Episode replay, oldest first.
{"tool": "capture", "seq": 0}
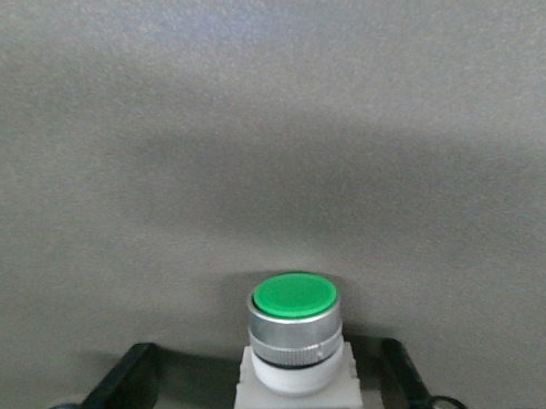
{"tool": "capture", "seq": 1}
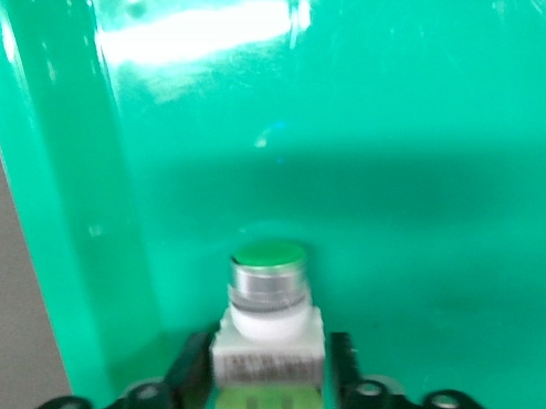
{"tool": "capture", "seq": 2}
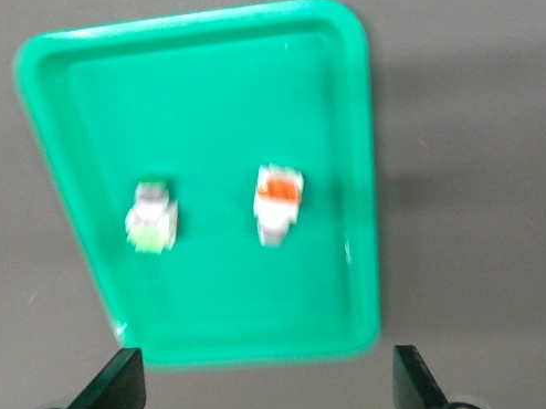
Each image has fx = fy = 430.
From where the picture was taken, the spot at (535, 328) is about 43.1 cm away.
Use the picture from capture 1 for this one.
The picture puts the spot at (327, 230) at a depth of 15.7 cm.
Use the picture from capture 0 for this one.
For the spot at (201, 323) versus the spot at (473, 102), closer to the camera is the spot at (473, 102).
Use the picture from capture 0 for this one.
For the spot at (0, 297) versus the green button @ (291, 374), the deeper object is the spot at (0, 297).
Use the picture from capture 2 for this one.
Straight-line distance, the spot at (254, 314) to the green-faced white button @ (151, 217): 15.4 cm.
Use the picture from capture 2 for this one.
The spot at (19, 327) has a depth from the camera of 49.1 cm.
